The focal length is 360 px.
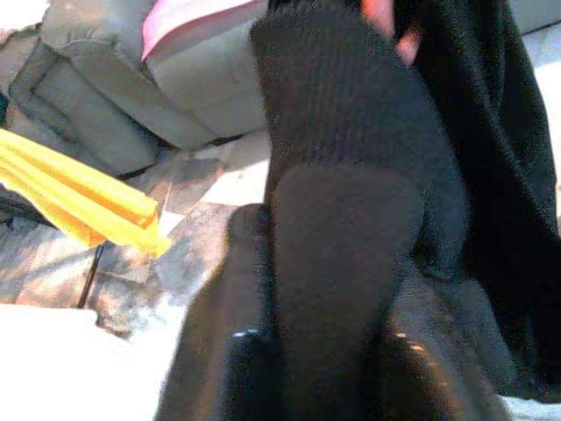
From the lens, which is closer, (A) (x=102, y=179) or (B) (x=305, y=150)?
(B) (x=305, y=150)

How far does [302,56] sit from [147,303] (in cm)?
110.4

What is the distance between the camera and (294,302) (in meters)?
0.059

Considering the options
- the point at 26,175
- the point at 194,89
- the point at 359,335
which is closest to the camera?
the point at 359,335

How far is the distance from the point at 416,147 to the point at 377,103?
0.042 ft

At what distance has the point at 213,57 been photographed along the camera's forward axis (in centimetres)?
88.3

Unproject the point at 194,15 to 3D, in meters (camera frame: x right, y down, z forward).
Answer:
(-0.209, -0.464, 0.844)

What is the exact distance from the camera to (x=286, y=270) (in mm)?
61

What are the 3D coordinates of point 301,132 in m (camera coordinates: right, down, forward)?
(0.004, -0.016, 0.073)

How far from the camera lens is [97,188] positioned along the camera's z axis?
2.718 feet

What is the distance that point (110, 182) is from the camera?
33.43 inches

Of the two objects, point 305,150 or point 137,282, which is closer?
point 305,150

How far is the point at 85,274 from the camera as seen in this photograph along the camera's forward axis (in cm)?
121.4

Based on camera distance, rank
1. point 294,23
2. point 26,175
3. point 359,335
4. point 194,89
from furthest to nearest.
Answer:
point 194,89
point 26,175
point 294,23
point 359,335

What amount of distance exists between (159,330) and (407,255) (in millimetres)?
1055

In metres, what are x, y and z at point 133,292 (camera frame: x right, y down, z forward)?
(-0.457, 0.253, 1.094)

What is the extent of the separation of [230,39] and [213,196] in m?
0.474

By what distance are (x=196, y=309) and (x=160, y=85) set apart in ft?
3.212

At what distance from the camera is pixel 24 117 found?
1.001m

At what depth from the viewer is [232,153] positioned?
46.94 inches

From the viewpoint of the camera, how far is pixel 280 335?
5.8cm

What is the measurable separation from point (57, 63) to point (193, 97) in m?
0.350

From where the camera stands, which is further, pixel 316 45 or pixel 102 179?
pixel 102 179
